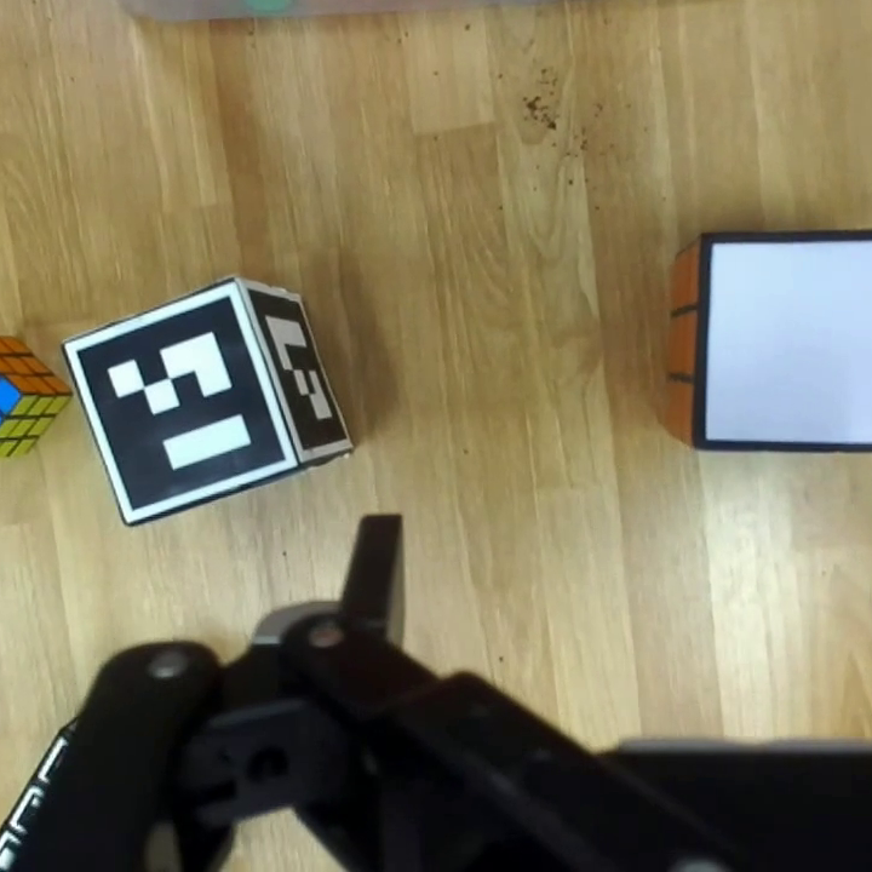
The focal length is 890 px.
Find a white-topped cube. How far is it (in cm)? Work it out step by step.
Pixel: (810, 345)
Endpoints: (794, 231), (794, 451)
Span in pixels = 451 - 231 = 220 px
Actual span ≈ 5.4 cm
Depth = focal length · actual span / span in pixels = 890 · 5.4 / 220 = 21.8 cm
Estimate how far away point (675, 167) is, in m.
0.28
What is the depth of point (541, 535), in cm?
29.3
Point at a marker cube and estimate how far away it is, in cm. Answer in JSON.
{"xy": [187, 406], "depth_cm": 24.5}
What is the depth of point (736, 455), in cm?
28.4
